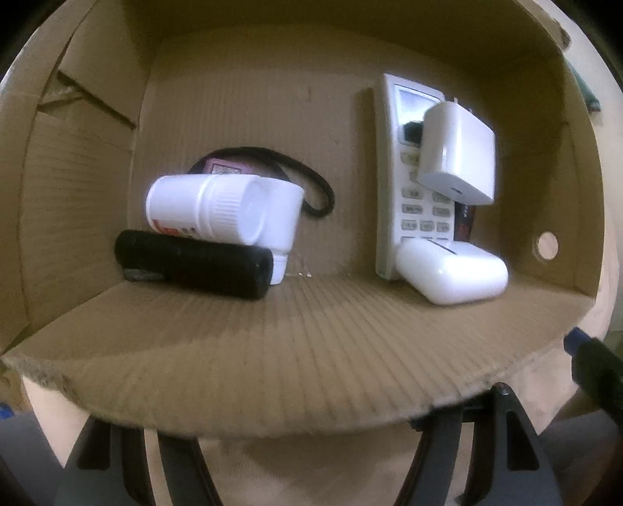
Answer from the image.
how far is pixel (249, 171) from pixel (417, 332) in real life
Around 10.1 centimetres.
Tell me the distance from the camera to pixel (345, 324).
7.4 centimetres.
How far away from the viewer does pixel (417, 332) sit?
About 6.7 centimetres from the camera.
How much more distant than pixel (258, 322) is pixel (249, 171)?
Pixel (249, 171) sits 3.7 centimetres further back.
is pixel (151, 197) closer than 4.5 centimetres to the camera
no
what depth is pixel (130, 131) at
Roughly 9.5 centimetres from the viewpoint.
Find the depth of pixel (157, 197).
About 8.0 centimetres from the camera.
